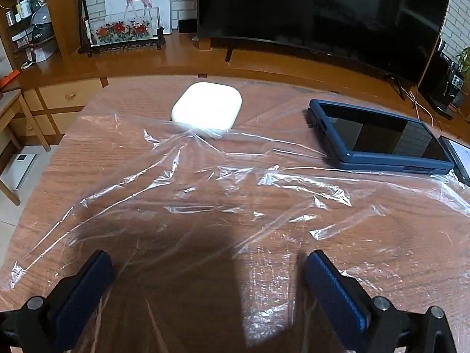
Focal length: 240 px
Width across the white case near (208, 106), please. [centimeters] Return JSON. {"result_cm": 4}
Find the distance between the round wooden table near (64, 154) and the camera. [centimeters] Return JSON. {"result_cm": 15}
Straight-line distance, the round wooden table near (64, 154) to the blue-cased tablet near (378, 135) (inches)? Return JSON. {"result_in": 10}
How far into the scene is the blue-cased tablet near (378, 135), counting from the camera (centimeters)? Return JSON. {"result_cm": 15}
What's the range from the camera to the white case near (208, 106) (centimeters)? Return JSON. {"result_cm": 16}
